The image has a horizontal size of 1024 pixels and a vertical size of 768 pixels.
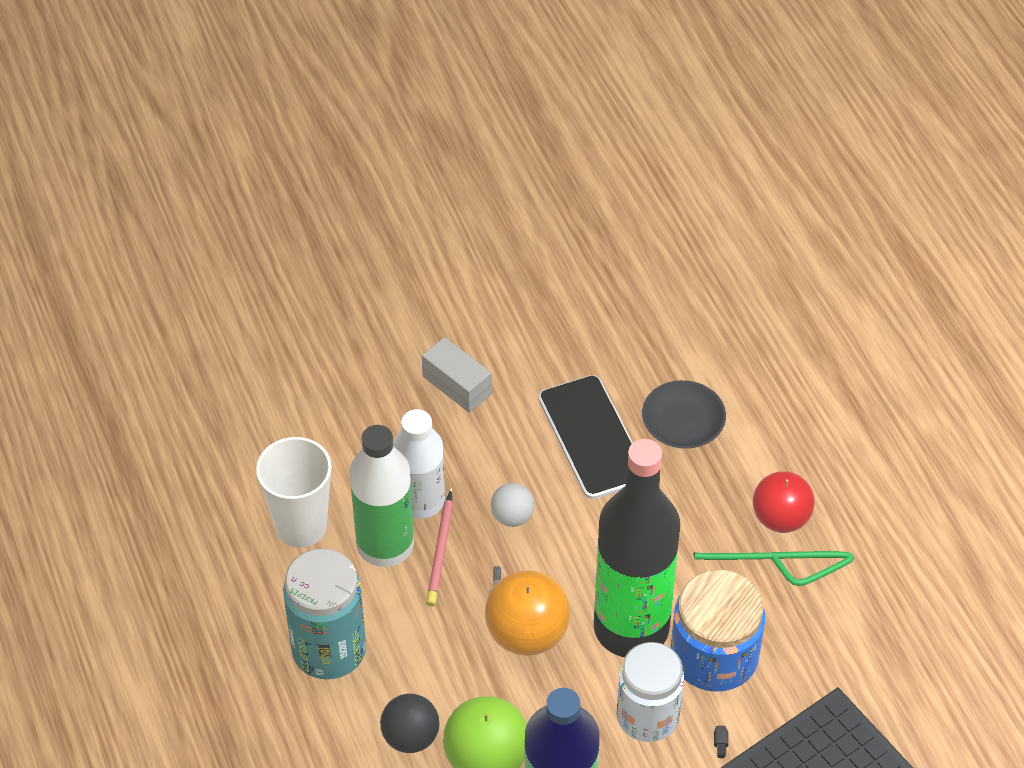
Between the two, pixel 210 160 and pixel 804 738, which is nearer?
pixel 804 738

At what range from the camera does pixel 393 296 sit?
2.657 meters

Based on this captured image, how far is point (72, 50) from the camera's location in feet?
9.445

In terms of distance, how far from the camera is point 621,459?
251.7 centimetres

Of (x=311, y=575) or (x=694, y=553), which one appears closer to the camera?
(x=311, y=575)

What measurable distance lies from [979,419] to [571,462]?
1.436 ft

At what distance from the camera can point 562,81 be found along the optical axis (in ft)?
9.349

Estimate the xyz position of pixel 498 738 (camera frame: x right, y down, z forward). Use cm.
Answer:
(-1.3, 33.1, 225.2)

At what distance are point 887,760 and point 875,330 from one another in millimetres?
533

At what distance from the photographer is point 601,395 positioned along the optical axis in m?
2.566

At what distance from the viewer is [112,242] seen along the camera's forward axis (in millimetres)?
2702

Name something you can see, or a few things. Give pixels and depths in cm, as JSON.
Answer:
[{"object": "plug", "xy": [721, 740], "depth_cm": 232.0}]

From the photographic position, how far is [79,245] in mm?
2699

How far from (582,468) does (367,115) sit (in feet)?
1.836

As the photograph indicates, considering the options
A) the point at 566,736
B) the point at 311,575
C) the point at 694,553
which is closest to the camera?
the point at 566,736

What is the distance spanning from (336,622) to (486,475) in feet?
0.985

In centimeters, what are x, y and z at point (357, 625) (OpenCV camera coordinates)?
(-14.8, 23.2, 231.9)

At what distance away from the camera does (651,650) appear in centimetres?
228.0
